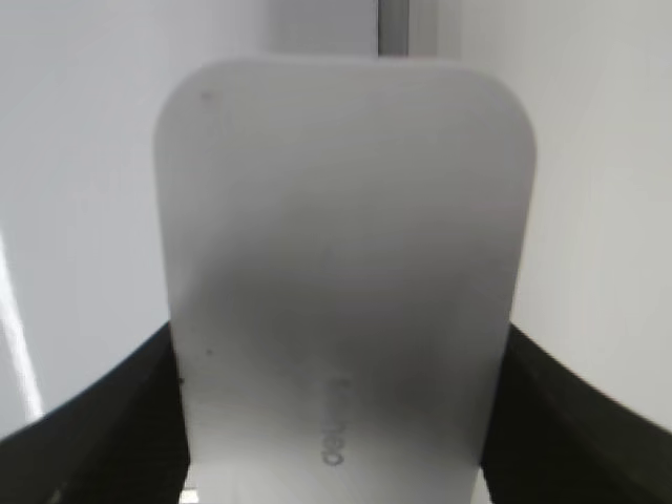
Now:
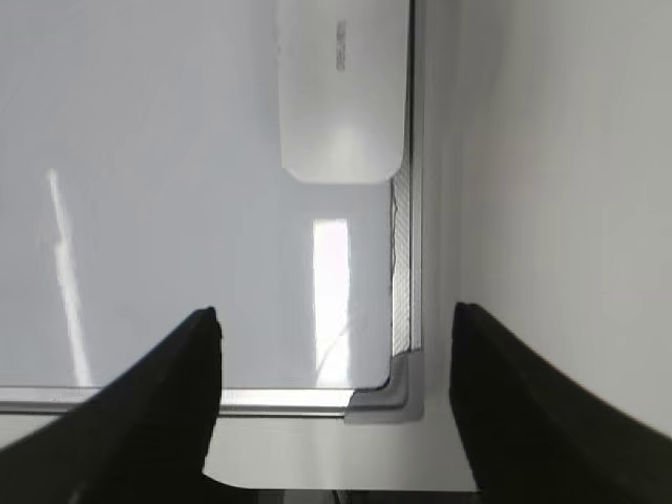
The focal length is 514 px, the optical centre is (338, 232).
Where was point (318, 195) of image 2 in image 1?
hidden
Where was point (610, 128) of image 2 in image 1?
[603, 201]
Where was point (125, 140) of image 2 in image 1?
[72, 228]
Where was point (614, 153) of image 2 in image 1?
[607, 226]
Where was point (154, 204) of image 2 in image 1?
[112, 296]
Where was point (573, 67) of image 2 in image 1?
[569, 140]
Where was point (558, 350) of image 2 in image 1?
hidden
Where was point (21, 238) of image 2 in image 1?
out of view
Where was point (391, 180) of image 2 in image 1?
hidden
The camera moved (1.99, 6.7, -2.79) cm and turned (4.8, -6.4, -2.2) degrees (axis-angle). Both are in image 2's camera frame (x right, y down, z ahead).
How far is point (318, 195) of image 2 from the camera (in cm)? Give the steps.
In image 1: hidden, so can't triangulate
Depth by eye ≈ 29.0 cm
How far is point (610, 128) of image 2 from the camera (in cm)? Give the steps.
In image 1: (603, 201)
Lens distortion: small
With the camera's turn undone = (603, 201) rotated by (-4.8, 6.4, 2.2) degrees = (680, 256)
Disparity in y = 256 − 128 = 128 px
Pixels from centre = 256 − 232 = 24 px
Depth = (focal length × move down − pixels from centre × move ahead) ÷ disparity = (514 × 6.7 − 24 × (-2.79)) ÷ 128 = (3443.8 − (-66.96)) ÷ 128 = 3510.76 ÷ 128 = 27.4 cm
